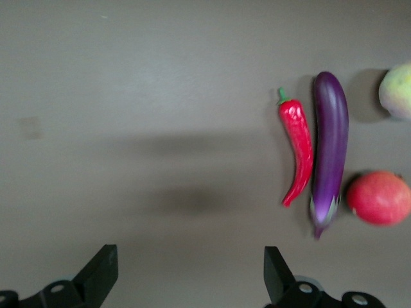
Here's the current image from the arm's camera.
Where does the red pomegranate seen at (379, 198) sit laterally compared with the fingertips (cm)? right 25.5 cm
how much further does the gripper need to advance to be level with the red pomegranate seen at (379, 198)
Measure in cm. 18.8 cm
